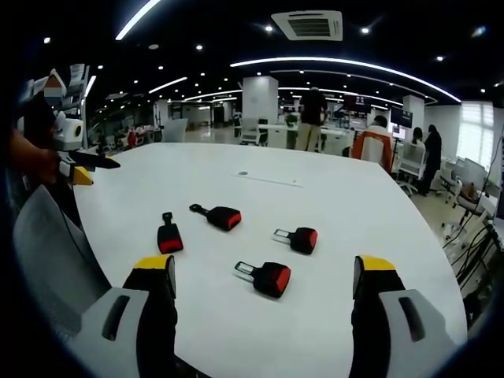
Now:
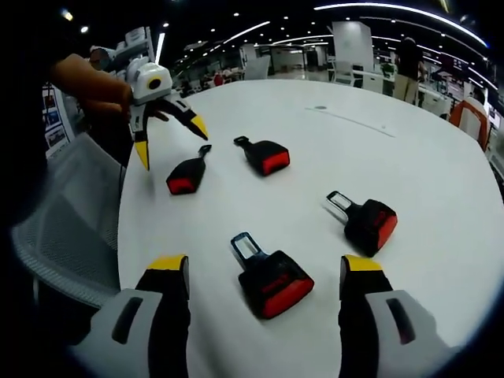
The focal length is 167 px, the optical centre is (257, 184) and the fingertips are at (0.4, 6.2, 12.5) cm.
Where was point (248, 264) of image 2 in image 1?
[253, 274]
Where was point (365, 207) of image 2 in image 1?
[297, 232]
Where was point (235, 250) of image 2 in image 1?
[241, 272]
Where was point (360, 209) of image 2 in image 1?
[295, 233]
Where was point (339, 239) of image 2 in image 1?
[290, 251]
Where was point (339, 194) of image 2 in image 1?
[280, 230]
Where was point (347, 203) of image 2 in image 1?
[286, 233]
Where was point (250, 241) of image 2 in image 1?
[246, 264]
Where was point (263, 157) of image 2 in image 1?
[225, 218]
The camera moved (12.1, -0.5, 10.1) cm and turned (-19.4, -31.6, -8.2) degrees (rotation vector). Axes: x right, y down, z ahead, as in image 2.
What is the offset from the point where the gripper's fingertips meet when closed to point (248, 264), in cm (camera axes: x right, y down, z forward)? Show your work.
In image 1: (253, 274)
Lens distortion: small
Corrected for the turn = (253, 274) rotated by (19.4, 31.6, 8.2) degrees = (339, 221)
Disparity in x = 339 - 248 = 91 px
Pixels from centre = 339 - 257 = 82 px
Depth = (focal length * move right - pixels from centre * move ahead) / disparity = (167 * 12.1 - 82 * 10.1) / 91 = (2020.7 - 828.2) / 91 = 1192.5 / 91 = 13.1 cm
Right of the camera ≈ -0.8 cm
Down from the camera ≈ 6.8 cm
From the fingertips = (right, down, depth) - fingertips = (-0.8, 6.8, 13.1) - (0.4, 6.2, 12.5) = (-1.2, 0.6, 0.6) cm
Between the fingers? maybe
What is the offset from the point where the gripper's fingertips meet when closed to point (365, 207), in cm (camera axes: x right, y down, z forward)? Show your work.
In image 1: (297, 232)
Lens distortion: too large to triangulate
Depth by eye ≈ 14.6 cm
Right of the camera ≈ 11.3 cm
Down from the camera ≈ 2.4 cm
From the fingertips = (right, down, depth) - fingertips = (11.3, 2.4, 14.6) - (0.4, 6.2, 12.5) = (10.9, -3.8, 2.1) cm
Between the fingers? no
